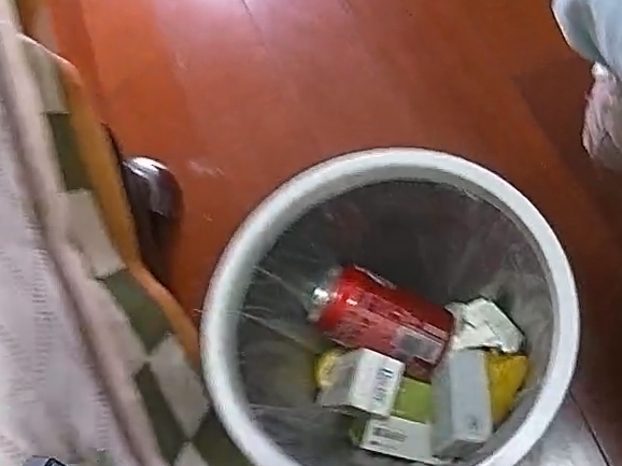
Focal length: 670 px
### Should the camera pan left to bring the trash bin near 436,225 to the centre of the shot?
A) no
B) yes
A

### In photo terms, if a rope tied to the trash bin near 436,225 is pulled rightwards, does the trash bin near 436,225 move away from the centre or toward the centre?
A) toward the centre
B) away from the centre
B

